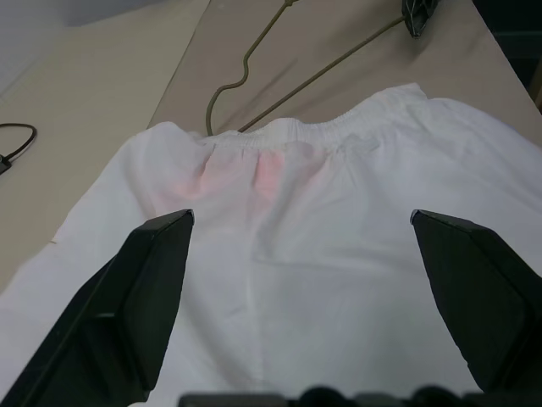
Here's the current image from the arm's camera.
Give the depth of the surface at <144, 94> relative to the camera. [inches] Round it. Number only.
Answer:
19
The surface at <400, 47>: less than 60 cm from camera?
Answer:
yes
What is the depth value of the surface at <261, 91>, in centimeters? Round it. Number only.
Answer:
40
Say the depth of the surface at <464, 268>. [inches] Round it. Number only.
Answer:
3
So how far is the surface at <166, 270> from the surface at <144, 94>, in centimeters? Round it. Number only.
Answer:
47
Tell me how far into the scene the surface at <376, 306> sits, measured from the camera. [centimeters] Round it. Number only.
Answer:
21
